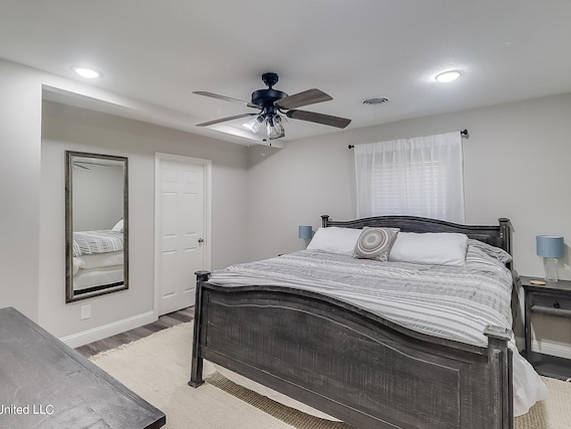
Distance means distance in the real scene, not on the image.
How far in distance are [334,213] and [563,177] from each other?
239 cm

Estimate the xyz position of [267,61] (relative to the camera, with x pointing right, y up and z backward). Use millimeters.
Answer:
(-130, 1109, -2323)

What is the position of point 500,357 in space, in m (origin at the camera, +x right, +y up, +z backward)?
(0.86, -0.57, -1.27)

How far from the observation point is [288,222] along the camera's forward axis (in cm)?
483

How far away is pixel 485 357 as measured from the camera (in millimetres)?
1311

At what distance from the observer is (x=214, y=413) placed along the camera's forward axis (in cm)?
215

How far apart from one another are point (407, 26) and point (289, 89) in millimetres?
1184

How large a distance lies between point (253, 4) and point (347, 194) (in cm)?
289

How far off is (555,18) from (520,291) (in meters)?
2.48

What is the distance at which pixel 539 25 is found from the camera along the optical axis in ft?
6.09

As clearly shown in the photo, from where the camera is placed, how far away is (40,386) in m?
0.90

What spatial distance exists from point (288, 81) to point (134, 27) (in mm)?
1190

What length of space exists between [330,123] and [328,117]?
89mm

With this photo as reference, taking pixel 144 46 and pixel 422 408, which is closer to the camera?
pixel 422 408

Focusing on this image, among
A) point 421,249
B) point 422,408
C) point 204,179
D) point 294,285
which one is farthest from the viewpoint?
point 204,179

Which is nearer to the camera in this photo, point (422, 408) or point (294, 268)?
point (422, 408)

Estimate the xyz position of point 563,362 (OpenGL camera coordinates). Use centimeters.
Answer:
(250, -133, -286)

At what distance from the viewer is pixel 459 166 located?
3.43m

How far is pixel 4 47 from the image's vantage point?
2.17 meters

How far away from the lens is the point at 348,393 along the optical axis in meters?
1.70

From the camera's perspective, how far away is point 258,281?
224cm

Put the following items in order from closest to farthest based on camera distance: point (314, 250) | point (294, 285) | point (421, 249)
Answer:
1. point (294, 285)
2. point (421, 249)
3. point (314, 250)

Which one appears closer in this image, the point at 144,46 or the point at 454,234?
the point at 144,46
